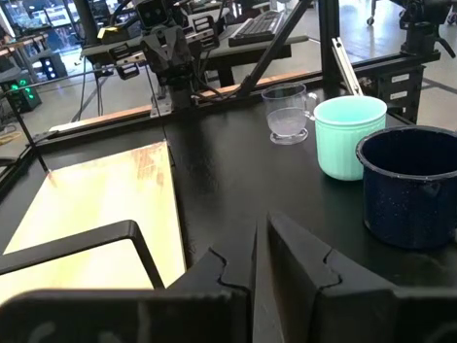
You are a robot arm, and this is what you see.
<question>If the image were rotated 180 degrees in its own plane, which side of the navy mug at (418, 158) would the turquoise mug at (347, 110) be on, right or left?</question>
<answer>Right</answer>
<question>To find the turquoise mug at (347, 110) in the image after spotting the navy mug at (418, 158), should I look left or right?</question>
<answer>Left</answer>
